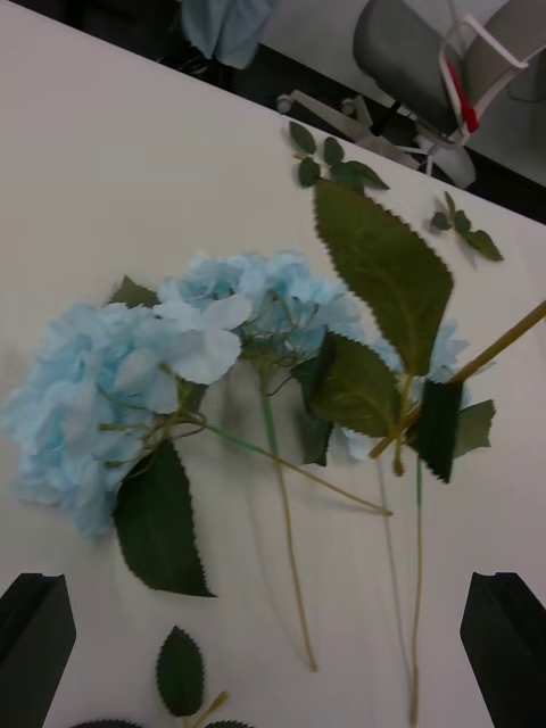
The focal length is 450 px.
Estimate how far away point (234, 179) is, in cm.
45.8
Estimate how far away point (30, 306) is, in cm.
31.2
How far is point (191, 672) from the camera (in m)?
0.269
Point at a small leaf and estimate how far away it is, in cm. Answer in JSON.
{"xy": [179, 671], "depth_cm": 26.7}
